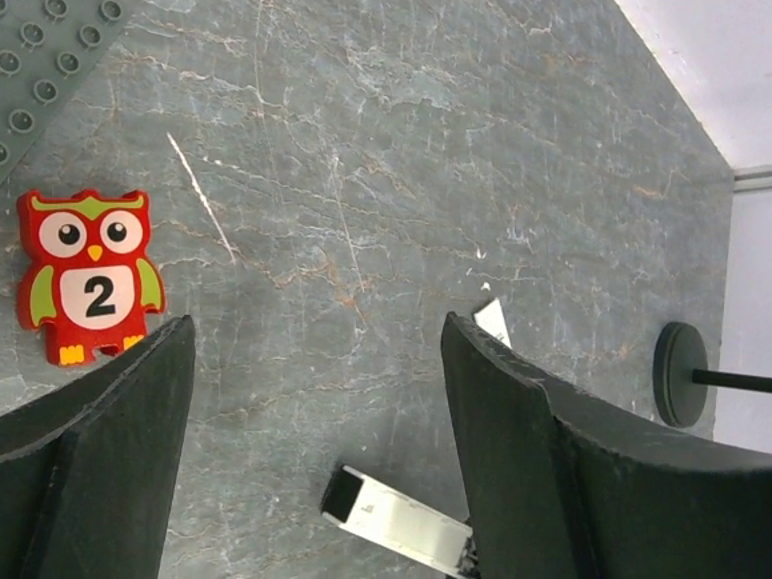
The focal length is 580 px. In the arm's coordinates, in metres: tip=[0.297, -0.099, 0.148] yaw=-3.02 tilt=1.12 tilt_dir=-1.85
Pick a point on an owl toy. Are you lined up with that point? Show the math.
Owl toy: pixel (88, 292)
Going straight down, the gripper lands at: (125, 327)
Gap right in the image: about -0.022 m
Gap up in the image: about 0.014 m
Image right, in the arm's axes = (cos(yaw), sin(yaw)) = (cos(-3.02), sin(-3.02)) = (-0.993, -0.121)
Image up, in the arm's axes = (-sin(yaw), cos(yaw)) = (0.121, -0.993)
Move = gap right * image right + gap up * image up = -0.022 * (-0.993, -0.121) + 0.014 * (0.121, -0.993) = (0.024, -0.011) m
Goal = tip + move = (0.297, -0.099) + (0.024, -0.011) = (0.321, -0.110) m
Distance to move = sqrt(0.024^2 + (-0.011)^2) = 0.026 m
Lined up (within 0.02 m)? 0.026 >= 0.02, so no
